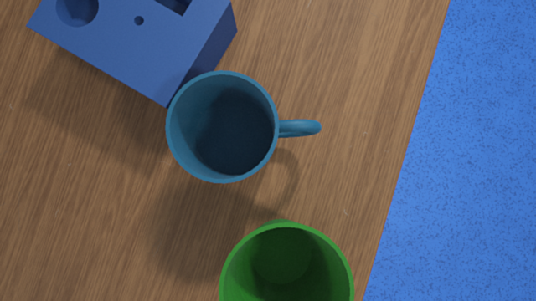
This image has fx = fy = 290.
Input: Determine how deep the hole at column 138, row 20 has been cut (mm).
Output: 6
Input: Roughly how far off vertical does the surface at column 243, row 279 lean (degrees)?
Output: 9
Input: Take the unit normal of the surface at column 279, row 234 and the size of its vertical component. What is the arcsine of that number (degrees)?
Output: 90
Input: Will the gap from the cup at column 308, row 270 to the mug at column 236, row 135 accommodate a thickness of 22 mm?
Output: Yes
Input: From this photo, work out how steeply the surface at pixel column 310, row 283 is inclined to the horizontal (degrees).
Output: 81
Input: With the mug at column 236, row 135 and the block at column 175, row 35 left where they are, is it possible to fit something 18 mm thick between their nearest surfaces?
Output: No
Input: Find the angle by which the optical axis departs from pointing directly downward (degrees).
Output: 3
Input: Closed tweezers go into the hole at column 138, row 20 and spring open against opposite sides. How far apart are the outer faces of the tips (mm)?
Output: 8
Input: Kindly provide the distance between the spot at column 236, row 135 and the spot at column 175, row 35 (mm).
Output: 103
